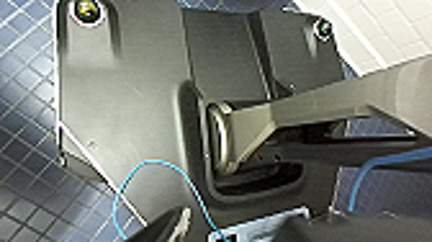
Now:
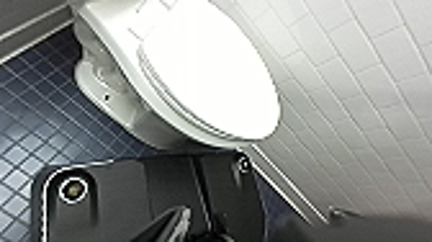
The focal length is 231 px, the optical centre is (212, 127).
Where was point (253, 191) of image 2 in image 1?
[333, 62]
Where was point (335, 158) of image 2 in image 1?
out of view
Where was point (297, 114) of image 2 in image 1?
out of view
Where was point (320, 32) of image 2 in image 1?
out of view
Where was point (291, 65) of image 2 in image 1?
out of view
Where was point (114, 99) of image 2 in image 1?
out of view
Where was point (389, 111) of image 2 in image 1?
out of view
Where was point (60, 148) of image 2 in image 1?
hidden
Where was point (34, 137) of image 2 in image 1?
out of view
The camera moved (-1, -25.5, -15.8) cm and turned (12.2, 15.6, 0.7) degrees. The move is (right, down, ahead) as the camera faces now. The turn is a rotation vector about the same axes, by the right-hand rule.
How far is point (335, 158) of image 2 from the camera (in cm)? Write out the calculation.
Match in image 1: out of view, so can't triangulate
Depth ≈ 96.2 cm
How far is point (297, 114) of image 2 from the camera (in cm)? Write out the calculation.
Match in image 1: out of view, so can't triangulate
Depth ≈ 90.1 cm
